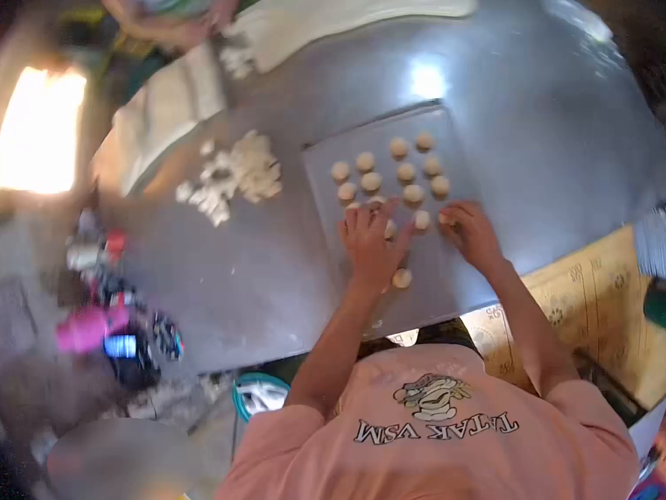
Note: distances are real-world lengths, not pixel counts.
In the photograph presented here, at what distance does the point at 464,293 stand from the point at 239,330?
23.98 inches

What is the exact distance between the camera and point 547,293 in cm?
125.8

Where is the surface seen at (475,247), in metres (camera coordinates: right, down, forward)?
(0.254, -0.005, 0.436)

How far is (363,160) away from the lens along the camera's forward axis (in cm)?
53.4

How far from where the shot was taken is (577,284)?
3.886 ft

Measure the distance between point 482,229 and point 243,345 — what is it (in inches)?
27.51

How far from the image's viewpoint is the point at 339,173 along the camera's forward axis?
55.3 cm

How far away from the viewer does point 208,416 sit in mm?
1296

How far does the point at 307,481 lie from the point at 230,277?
0.596 meters

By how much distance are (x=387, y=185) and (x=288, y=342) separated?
18.53 inches

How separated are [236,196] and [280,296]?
0.283 m

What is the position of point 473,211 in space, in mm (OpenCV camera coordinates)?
(264, -76, 460)

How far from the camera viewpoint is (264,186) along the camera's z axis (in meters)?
0.636

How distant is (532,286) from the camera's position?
50.24 inches

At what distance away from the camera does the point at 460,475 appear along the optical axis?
151 millimetres

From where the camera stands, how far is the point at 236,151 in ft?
2.161

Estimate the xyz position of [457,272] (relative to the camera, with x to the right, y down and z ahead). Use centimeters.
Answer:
(28.2, 5.2, 56.5)
